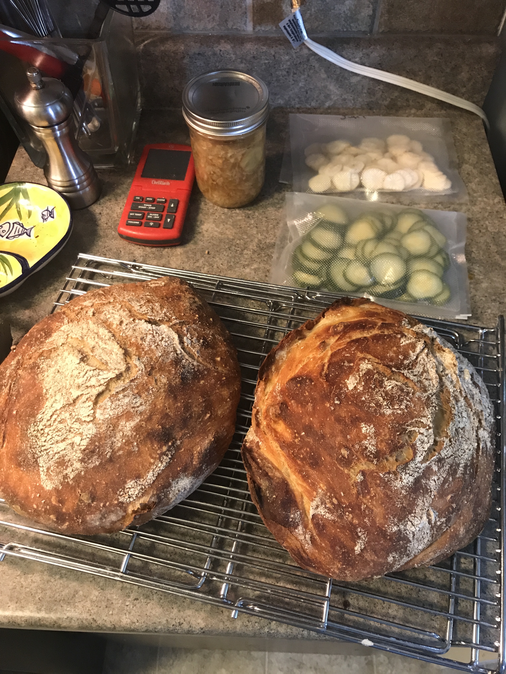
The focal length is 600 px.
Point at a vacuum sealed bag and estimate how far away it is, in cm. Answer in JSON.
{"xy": [374, 253], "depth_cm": 66.4}
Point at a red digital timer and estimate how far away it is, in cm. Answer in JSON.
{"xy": [159, 197], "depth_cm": 71.2}
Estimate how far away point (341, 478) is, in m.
0.48
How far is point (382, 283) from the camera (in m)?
0.65
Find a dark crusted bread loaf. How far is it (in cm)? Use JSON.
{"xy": [370, 444], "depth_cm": 47.9}
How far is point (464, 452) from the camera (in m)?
0.49
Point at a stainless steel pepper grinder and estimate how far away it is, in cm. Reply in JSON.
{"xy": [58, 139], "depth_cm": 65.4}
